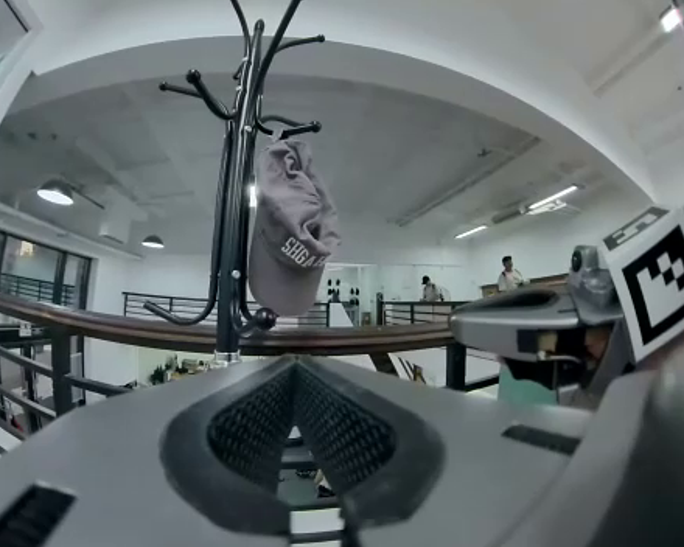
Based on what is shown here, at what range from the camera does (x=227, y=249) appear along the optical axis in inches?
11.66

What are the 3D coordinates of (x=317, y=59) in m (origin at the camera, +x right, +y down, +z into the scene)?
(-0.065, -0.991, 0.836)

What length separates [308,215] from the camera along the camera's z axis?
28.1 cm

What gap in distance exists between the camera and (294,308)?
13.63 inches

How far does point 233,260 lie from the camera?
29.7 cm

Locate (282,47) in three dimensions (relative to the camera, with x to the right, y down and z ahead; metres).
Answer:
(-0.112, -0.518, 0.383)

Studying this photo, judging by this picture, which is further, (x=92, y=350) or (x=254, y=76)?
(x=92, y=350)

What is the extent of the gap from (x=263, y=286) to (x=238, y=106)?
12.36 inches

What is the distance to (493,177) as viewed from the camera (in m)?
4.089

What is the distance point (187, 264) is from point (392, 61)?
6194 mm

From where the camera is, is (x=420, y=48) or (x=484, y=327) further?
(x=420, y=48)

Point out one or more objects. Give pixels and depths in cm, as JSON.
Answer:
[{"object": "cap", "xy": [291, 229], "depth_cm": 27.0}]

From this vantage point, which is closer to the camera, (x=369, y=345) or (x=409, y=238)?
(x=369, y=345)

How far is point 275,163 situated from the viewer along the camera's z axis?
0.290m

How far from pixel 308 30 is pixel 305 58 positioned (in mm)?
131

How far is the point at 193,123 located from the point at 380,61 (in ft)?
8.233

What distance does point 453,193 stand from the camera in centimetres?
482.1

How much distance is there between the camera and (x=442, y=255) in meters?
6.878
